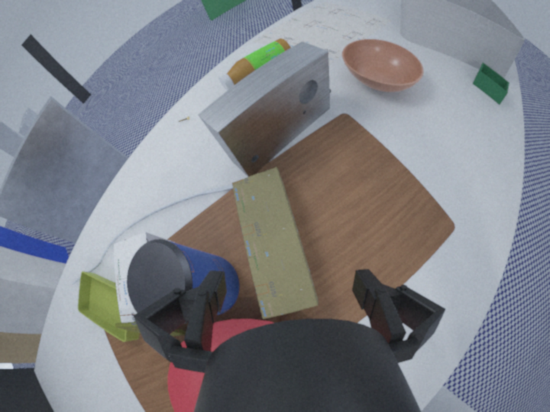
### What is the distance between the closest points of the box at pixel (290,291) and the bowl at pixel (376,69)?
about 188 mm

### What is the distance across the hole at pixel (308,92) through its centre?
about 34 mm

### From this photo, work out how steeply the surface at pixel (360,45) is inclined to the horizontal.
about 67°

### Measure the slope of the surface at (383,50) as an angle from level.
about 58°

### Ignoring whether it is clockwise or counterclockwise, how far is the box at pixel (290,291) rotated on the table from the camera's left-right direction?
about 75°

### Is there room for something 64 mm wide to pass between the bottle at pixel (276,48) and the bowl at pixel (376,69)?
yes

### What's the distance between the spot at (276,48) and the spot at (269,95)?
about 203 mm

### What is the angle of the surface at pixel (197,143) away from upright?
about 90°

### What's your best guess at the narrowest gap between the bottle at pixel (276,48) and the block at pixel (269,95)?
about 97 mm

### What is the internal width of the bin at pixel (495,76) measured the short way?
about 48 mm

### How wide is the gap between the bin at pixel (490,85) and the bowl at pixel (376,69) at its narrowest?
about 149 mm

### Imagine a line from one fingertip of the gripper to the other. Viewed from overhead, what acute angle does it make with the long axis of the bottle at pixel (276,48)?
about 36°

